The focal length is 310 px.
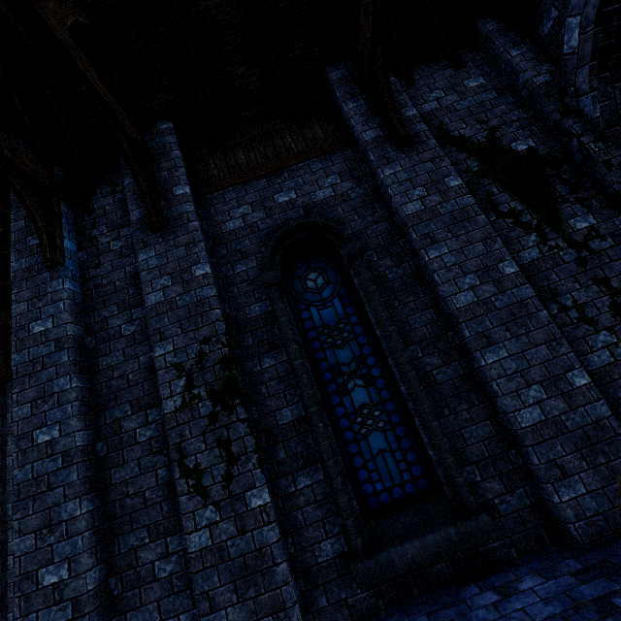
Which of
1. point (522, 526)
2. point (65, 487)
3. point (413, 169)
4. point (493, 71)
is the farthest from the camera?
point (493, 71)

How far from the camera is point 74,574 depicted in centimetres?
334

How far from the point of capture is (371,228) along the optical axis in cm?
470

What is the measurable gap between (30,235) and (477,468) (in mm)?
7099

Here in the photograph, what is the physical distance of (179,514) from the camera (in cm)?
369

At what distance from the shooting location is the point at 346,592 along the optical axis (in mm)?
3314

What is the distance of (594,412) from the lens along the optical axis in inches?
134

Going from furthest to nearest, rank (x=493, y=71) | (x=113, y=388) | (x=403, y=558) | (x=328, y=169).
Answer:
1. (x=493, y=71)
2. (x=328, y=169)
3. (x=113, y=388)
4. (x=403, y=558)

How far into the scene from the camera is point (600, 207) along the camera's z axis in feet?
14.7

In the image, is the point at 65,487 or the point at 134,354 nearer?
the point at 65,487

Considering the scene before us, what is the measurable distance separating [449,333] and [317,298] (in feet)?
6.43

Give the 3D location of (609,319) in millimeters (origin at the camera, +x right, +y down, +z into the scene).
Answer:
(3834, 118, 3977)

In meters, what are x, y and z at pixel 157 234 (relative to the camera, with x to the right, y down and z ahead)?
(-2.29, -1.14, 4.66)

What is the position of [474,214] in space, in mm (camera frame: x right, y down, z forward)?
(2276, -1323, 4297)

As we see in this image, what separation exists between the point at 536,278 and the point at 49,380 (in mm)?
6624

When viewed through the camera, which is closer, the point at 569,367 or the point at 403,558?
the point at 403,558

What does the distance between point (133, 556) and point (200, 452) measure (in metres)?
1.42

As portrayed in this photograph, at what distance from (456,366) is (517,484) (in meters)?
1.41

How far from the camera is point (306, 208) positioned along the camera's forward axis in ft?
16.1

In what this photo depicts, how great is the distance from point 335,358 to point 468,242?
2.42m

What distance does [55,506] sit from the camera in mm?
3568

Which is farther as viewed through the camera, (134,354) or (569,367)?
(134,354)

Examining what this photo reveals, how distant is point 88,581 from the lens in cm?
333
